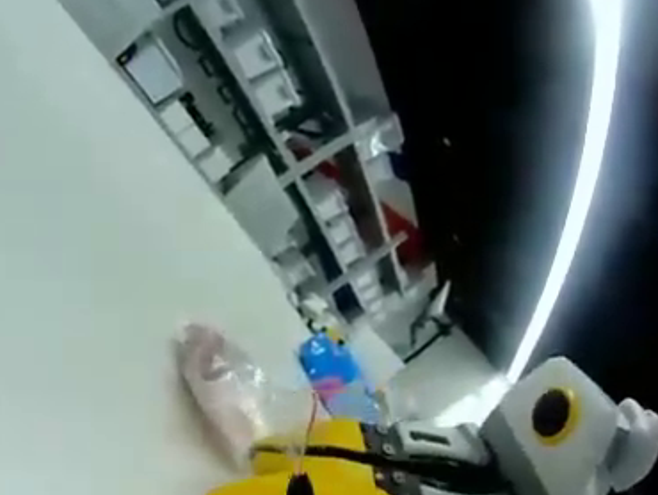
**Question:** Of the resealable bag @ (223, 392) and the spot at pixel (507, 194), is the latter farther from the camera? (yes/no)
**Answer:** Yes

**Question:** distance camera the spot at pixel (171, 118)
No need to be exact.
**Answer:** Roughly 257cm

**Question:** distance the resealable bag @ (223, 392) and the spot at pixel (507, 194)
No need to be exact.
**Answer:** Roughly 387cm

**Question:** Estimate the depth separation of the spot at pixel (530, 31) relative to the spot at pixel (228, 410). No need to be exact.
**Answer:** Roughly 187cm

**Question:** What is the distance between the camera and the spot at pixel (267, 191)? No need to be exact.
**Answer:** Roughly 172cm

